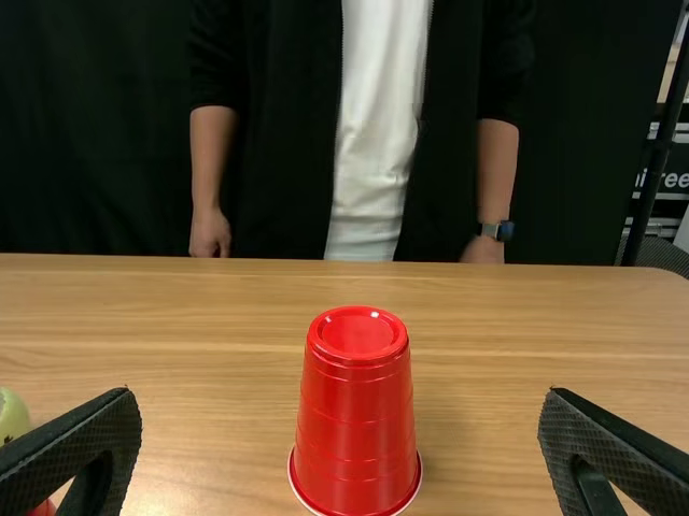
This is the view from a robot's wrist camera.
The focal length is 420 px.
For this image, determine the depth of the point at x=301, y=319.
From the lens, the point at x=301, y=319 is about 487 millimeters away.
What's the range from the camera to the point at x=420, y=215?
Along the camera's viewing axis, the point at x=420, y=215 is 657 millimeters out.
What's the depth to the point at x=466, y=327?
The estimated depth of the point at x=466, y=327 from the camera is 472 millimeters.
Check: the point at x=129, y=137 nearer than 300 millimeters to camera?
No.
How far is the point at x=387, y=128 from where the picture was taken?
The point at x=387, y=128 appears at a camera distance of 603 millimeters.
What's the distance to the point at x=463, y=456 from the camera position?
The estimated depth of the point at x=463, y=456 from the camera is 310 millimeters.
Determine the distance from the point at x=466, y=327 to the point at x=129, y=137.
The Euclidean distance from the point at x=466, y=327 to the point at x=129, y=137 measures 602 millimeters.
